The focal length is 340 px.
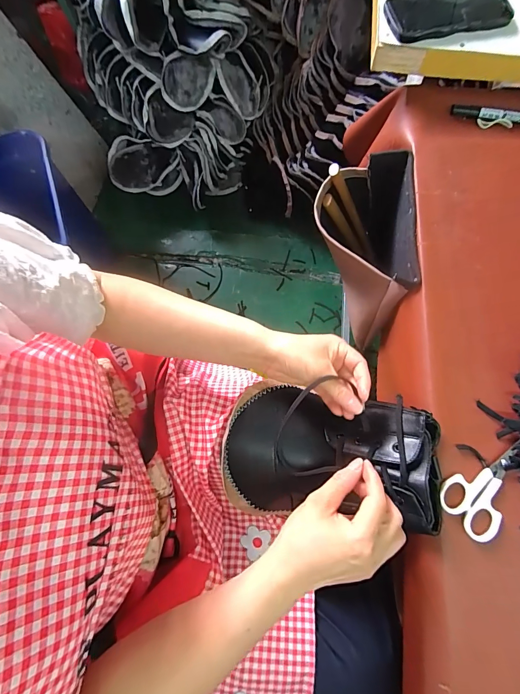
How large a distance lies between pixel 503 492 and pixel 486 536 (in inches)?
1.83

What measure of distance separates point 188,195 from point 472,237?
1067 mm

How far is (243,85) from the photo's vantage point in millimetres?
978

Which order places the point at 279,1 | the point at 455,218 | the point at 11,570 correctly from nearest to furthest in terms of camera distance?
the point at 11,570, the point at 455,218, the point at 279,1

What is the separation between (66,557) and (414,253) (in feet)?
1.457

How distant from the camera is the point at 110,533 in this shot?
265 mm

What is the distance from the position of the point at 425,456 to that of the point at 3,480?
332mm

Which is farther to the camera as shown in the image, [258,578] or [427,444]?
[427,444]

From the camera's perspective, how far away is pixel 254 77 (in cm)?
96.9

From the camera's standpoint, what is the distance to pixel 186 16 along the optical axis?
842 mm

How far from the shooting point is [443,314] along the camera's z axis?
40.1 cm

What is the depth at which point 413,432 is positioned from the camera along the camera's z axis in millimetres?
346

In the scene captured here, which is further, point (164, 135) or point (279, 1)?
point (164, 135)

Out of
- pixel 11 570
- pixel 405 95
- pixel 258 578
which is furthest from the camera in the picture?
pixel 405 95

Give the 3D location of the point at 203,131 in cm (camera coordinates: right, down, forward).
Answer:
(-17.2, -68.0, 103.7)

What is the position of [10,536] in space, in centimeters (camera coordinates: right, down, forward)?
(-13.5, 10.2, 20.5)

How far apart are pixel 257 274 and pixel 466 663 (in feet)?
3.399

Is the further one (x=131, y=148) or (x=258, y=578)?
(x=131, y=148)

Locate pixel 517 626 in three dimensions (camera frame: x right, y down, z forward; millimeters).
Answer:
(243, 258, 321)

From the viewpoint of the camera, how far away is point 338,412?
0.355m

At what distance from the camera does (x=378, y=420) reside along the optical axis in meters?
0.375

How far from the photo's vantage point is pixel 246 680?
1.305ft

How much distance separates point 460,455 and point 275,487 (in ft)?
0.677
